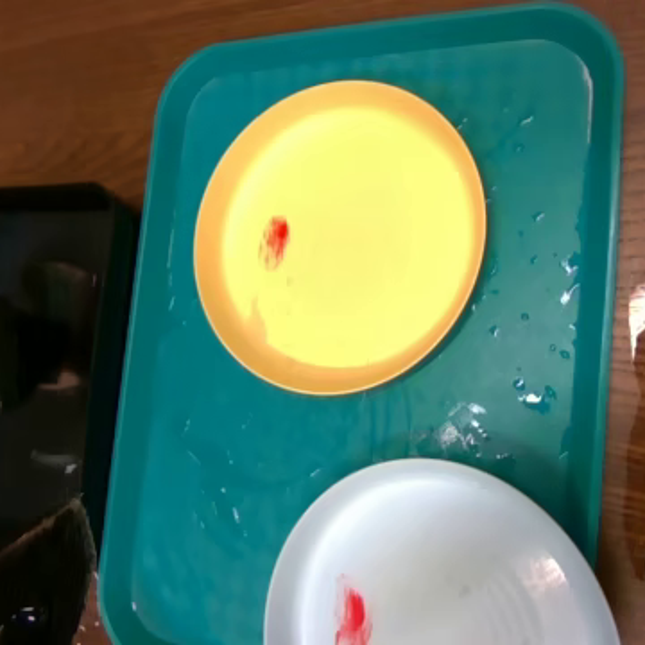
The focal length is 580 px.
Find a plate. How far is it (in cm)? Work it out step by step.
Location: (339, 233)
Opposite edges: (339, 81), (339, 393)
Apparent size = 393 − 81 = 312 px
True size ≈ 18.8 cm
Depth = focal length × true size ÷ apparent size = 580 × 18.8 ÷ 312 = 34.9 cm
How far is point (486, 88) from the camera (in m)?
0.34
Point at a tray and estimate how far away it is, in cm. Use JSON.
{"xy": [235, 447], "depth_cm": 37.0}
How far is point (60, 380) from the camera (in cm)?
42.8
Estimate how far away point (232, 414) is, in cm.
37.4
